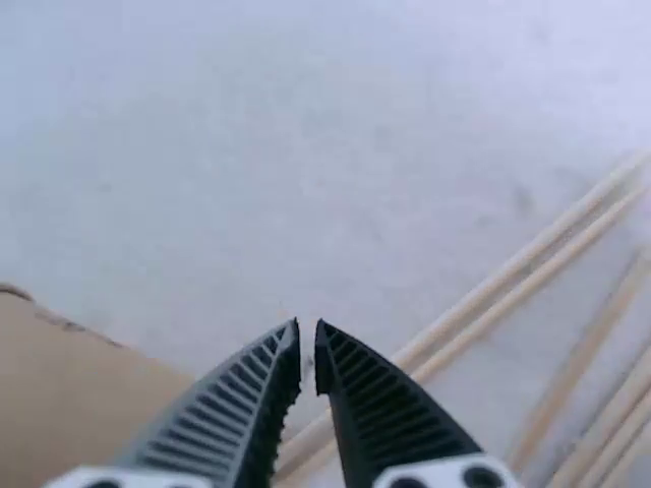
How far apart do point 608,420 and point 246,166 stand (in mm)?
154

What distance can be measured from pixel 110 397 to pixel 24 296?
81 mm

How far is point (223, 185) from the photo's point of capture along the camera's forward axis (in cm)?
17.8

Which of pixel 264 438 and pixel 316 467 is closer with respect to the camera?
pixel 264 438

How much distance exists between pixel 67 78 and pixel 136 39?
0.03 m

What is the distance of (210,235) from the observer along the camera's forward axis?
0.18m

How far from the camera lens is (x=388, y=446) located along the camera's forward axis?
8.5 centimetres

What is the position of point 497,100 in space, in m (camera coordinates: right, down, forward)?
(0.067, -0.051, 0.170)

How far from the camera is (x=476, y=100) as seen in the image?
0.561 feet

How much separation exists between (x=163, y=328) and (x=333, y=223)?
0.246ft

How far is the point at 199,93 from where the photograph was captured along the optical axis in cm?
18.1

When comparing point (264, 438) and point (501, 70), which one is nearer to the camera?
point (264, 438)

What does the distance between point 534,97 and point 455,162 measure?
3.7cm

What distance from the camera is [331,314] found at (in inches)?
6.65

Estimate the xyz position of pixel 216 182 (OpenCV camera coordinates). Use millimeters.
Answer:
(-38, -22, 178)

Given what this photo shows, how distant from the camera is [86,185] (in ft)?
0.60

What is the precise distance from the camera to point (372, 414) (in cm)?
9.4

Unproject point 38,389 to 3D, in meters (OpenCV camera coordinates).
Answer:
(-0.072, 0.039, 0.120)

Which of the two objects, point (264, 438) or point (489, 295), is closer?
point (264, 438)

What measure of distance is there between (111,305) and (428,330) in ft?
0.39

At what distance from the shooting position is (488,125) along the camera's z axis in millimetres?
170
